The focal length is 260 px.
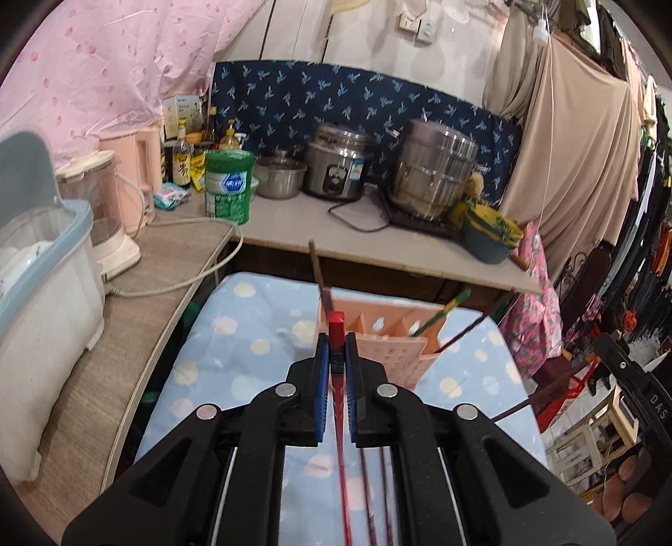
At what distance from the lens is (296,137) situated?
102.2cm

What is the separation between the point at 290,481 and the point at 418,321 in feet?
0.969

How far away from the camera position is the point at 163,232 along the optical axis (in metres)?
0.507

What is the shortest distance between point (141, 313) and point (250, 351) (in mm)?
198

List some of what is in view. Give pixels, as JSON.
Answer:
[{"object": "pink basket", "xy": [378, 336]}]

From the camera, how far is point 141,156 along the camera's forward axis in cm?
40.9

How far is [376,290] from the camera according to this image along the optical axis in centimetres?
85.1

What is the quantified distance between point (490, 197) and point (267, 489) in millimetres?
1287

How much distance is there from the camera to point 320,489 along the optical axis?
244 millimetres

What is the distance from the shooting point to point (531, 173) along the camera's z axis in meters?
0.887

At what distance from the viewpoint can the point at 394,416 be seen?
0.224 feet

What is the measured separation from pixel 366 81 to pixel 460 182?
1.872ft

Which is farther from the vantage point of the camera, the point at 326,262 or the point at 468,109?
the point at 468,109

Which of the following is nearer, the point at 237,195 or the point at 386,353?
the point at 386,353

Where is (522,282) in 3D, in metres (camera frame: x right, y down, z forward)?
(0.677, 0.037, 0.765)

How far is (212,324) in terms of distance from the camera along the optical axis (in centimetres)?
42.6

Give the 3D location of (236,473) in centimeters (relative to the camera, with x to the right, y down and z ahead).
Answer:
(-2.2, 4.5, 4.1)
